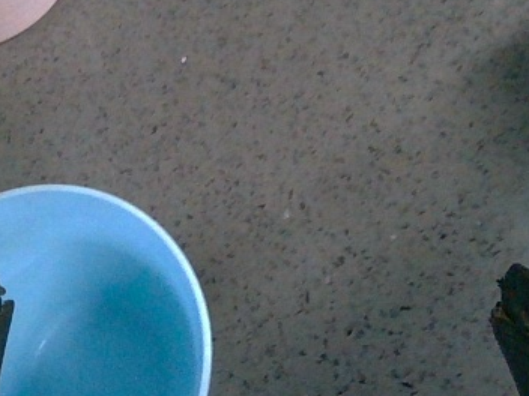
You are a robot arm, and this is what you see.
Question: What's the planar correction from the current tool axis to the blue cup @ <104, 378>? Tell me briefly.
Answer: That's 36 mm to the left and 100 mm down.

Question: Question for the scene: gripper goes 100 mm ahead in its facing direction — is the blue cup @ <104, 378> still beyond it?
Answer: no

